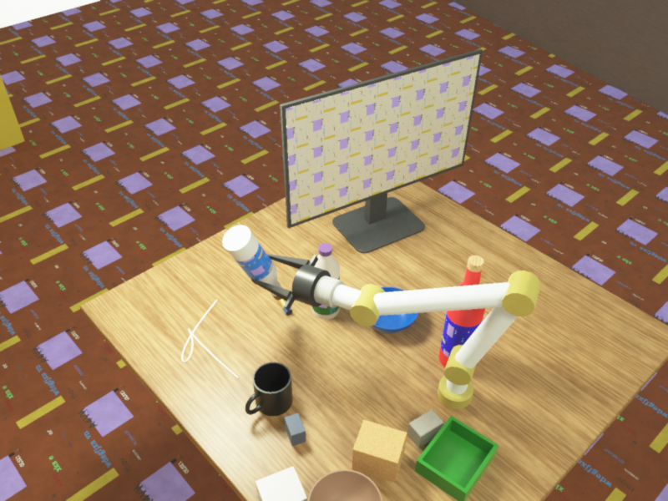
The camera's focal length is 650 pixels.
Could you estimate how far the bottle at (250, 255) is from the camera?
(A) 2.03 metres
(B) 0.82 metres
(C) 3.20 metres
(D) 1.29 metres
(D) 1.29 metres
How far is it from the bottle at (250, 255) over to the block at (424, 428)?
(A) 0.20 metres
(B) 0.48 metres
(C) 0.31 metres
(B) 0.48 metres
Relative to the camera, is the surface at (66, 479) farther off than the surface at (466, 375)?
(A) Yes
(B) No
(A) Yes
